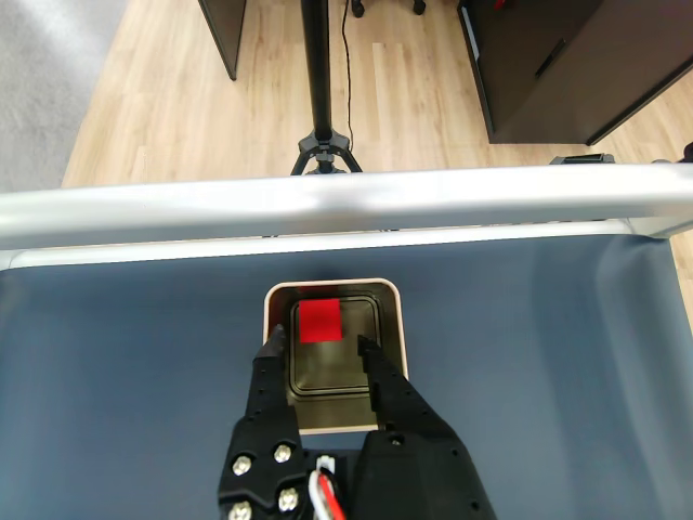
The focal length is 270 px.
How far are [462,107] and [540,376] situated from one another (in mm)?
1063

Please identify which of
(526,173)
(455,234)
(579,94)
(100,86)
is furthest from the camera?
(100,86)

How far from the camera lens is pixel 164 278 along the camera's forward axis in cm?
24.5

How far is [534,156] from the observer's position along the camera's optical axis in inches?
37.48

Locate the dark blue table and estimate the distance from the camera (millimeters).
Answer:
(131, 359), 230 millimeters

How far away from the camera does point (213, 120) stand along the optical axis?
93.6 cm

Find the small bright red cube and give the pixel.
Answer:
(319, 321)

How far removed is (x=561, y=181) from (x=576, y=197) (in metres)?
0.016

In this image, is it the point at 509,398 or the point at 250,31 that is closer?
the point at 509,398

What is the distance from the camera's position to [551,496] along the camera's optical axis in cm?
20.7

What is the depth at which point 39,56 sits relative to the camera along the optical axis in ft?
2.753

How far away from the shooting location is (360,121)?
0.979 metres

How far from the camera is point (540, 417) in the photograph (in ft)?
0.719

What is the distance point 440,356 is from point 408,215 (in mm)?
127

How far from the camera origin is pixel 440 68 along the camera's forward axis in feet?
3.413

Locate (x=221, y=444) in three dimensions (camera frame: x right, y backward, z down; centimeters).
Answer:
(-9.5, -21.7, 15.0)

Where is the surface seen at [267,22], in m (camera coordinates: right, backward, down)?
(-0.277, -1.035, -0.931)

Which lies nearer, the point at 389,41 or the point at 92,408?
the point at 92,408

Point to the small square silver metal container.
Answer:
[334, 355]

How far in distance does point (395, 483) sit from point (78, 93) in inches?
56.80
